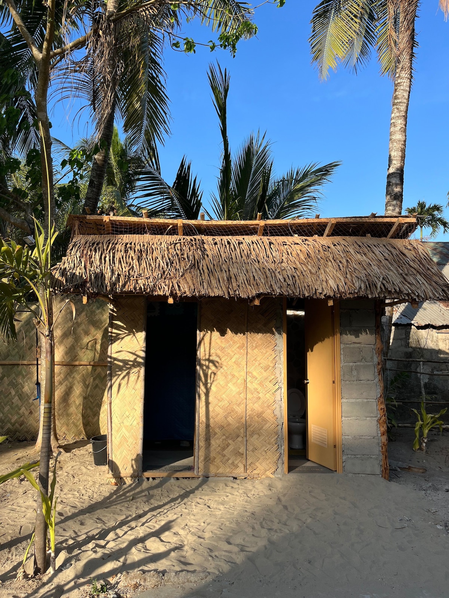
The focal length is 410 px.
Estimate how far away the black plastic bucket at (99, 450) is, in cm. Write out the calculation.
Opposite edges: (98, 435), (99, 465)
True size ≈ 34.8 cm
Size in pixels = √((99 − 98)² + (465 − 435)²) = 30 px
Depth = focal length × true size / size in pixels = 410 × 34.8 / 30 = 475.6 cm
